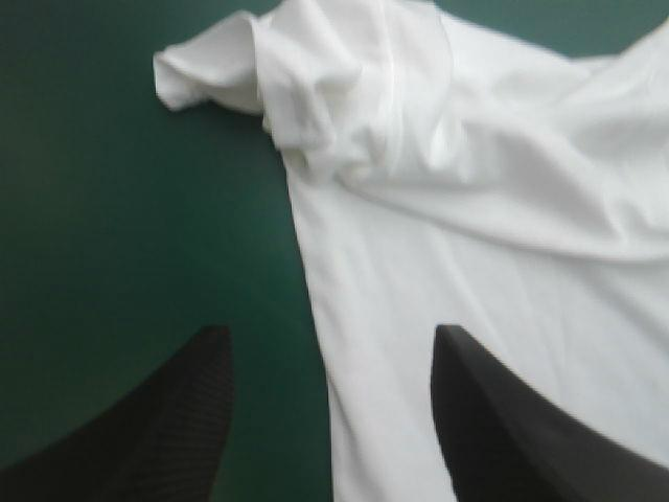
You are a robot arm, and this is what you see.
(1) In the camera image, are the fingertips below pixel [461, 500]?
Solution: no
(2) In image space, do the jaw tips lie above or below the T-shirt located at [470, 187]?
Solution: below
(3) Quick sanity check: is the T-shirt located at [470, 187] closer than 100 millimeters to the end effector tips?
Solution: no
